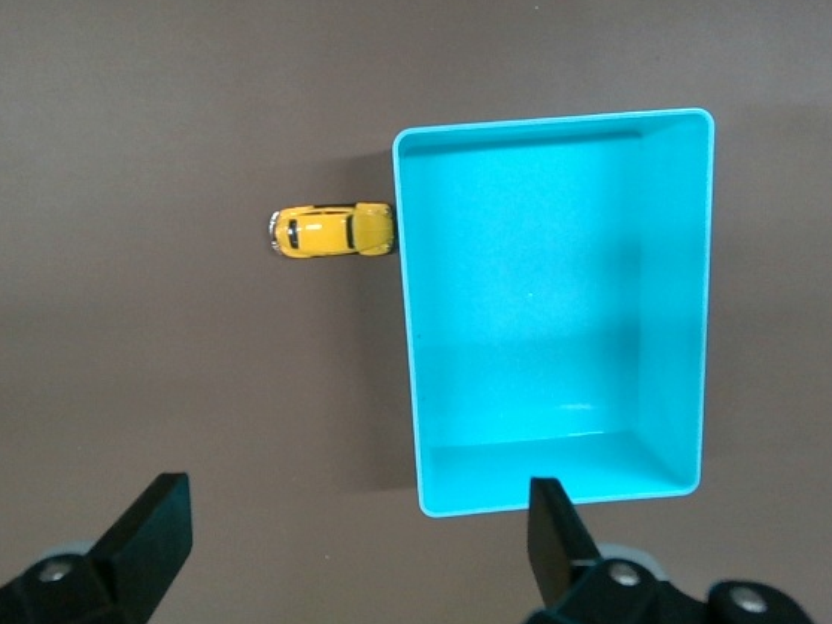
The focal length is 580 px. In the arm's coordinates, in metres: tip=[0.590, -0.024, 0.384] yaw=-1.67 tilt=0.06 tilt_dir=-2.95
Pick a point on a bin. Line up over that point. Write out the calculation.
Bin: pixel (555, 309)
Going straight down, the gripper lands at: (380, 272)
Gap right in the picture ~ 0.168 m
Gap up in the picture ~ -0.038 m
Picture right, in the arm's axes = (cos(yaw), sin(yaw)) = (cos(-1.67), sin(-1.67)) = (-0.099, -0.995)
Picture up, in the arm's axes = (-sin(yaw), cos(yaw)) = (0.995, -0.099)
Move = gap right * picture right + gap up * picture up = 0.168 * (-0.099, -0.995) + (-0.038) * (0.995, -0.099) = (-0.054, -0.163) m
Target = tip + move = (0.590, -0.024) + (-0.054, -0.163) = (0.536, -0.187) m
Distance to move = sqrt((-0.054)**2 + (-0.163)**2) = 0.172 m
Lined up already (within 0.02 m)? 0.172 >= 0.02, so no
